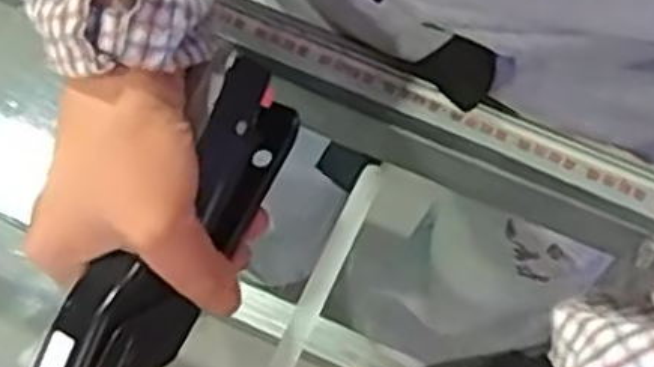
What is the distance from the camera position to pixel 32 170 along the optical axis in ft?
3.812

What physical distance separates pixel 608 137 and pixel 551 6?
7.37 inches

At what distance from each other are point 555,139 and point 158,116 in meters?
0.194

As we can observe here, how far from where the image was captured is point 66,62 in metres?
0.330

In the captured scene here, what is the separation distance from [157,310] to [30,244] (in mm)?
52

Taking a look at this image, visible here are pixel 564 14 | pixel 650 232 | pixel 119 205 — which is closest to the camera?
pixel 564 14

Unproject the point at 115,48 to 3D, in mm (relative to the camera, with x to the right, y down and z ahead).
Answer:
(-72, -45, 330)

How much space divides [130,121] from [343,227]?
12.8 centimetres

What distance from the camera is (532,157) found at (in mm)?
443

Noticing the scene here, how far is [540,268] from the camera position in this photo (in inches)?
24.21

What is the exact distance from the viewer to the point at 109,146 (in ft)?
1.081

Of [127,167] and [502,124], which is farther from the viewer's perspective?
[502,124]

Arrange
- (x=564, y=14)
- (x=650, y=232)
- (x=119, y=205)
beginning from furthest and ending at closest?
(x=650, y=232) → (x=119, y=205) → (x=564, y=14)

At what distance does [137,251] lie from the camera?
33.5cm

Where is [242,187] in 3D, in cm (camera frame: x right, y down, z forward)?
(-3.4, 0.2, 38.4)

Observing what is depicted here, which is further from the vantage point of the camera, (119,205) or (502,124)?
(502,124)

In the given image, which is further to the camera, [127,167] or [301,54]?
[301,54]

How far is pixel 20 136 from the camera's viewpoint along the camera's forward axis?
116.8cm

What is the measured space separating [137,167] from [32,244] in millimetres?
56

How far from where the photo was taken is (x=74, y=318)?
34.3 centimetres

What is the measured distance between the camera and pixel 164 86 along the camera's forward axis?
1.136ft

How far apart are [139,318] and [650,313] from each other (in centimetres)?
17.9

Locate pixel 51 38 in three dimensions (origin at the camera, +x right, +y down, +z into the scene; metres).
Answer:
(-0.093, -0.049, 0.332)
